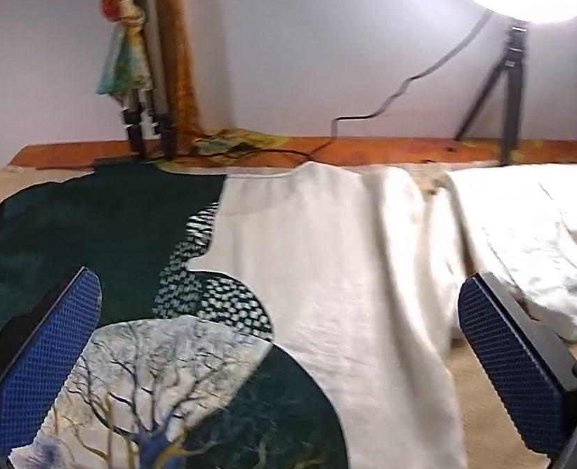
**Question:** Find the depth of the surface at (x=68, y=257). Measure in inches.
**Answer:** Looking through the camera, the surface at (x=68, y=257) is about 17.4 inches away.

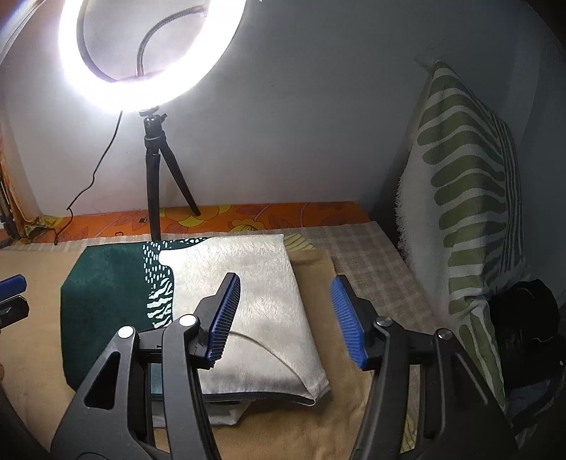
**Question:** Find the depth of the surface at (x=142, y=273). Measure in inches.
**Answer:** Looking through the camera, the surface at (x=142, y=273) is about 8.1 inches away.

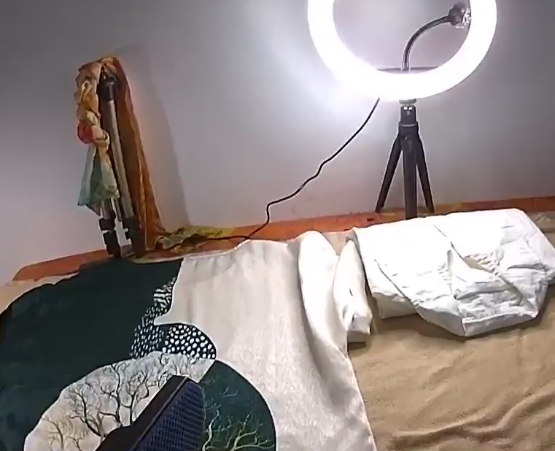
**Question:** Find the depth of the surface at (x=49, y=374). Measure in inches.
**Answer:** Looking through the camera, the surface at (x=49, y=374) is about 19.8 inches away.

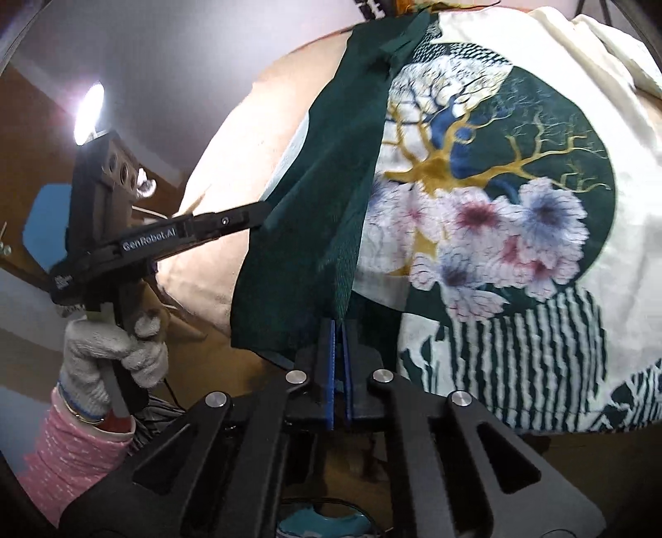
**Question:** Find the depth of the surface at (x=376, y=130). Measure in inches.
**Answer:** Looking through the camera, the surface at (x=376, y=130) is about 7.2 inches away.

